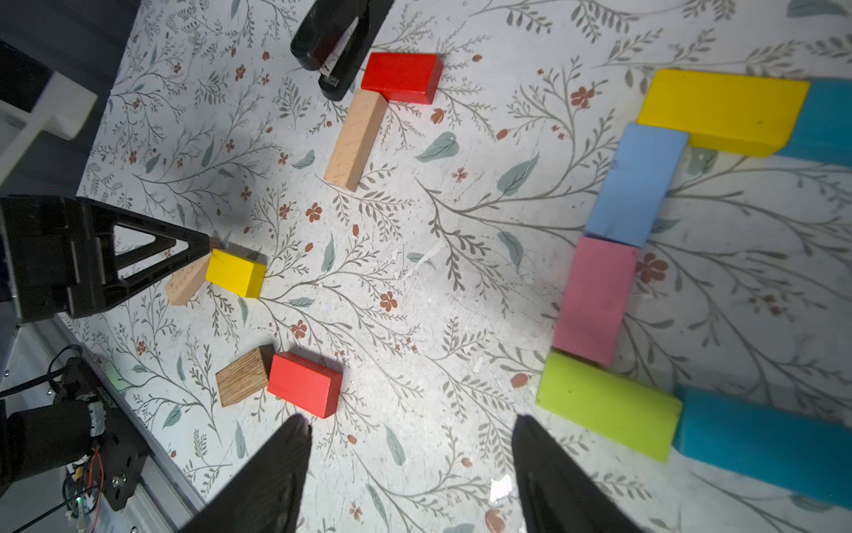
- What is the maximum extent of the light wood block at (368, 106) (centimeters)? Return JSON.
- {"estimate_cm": 7.5}
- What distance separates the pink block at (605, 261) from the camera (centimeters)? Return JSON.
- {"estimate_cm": 16.2}
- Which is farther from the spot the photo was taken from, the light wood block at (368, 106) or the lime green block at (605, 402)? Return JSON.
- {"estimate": "light wood block"}
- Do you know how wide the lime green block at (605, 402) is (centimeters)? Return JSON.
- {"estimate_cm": 3.0}
